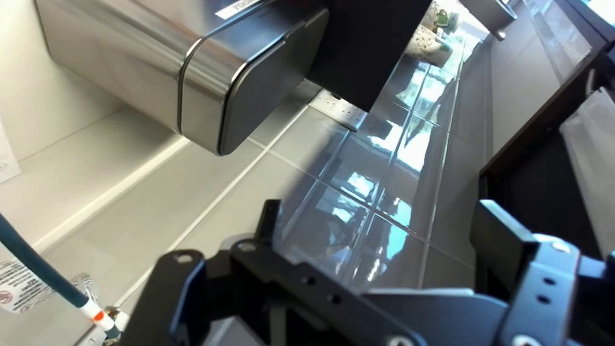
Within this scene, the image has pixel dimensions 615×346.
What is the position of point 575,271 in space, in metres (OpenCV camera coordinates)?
(0.075, 0.028, 0.100)

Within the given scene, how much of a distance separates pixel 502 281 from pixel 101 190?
0.456 m

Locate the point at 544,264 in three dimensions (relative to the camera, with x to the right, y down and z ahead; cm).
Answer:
(6.7, 2.6, 10.1)

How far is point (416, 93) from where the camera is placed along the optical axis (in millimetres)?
1009

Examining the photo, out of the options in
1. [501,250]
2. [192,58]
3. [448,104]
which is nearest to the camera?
[501,250]

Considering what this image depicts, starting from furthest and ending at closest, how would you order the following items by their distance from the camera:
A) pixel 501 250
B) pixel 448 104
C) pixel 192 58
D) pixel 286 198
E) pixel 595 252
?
pixel 448 104
pixel 286 198
pixel 595 252
pixel 192 58
pixel 501 250

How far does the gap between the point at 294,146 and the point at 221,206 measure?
0.683ft

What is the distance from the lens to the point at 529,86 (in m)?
0.938

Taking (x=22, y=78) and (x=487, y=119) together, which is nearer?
(x=22, y=78)

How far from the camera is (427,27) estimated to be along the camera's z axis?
94.8 centimetres

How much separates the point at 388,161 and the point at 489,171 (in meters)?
0.241

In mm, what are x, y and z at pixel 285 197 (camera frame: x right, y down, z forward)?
(-38, 36, 552)

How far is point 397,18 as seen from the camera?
17.79 inches

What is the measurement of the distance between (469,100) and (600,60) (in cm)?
54.0

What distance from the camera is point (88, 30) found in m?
0.333

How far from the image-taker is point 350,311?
7.9 centimetres

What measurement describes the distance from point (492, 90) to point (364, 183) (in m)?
0.853

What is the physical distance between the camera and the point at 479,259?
59.6cm

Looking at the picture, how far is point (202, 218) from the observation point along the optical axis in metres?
0.468

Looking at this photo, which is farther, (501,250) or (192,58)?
(192,58)

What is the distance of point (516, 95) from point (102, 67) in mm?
1015

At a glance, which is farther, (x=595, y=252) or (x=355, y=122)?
(x=355, y=122)

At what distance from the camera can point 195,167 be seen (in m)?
0.527
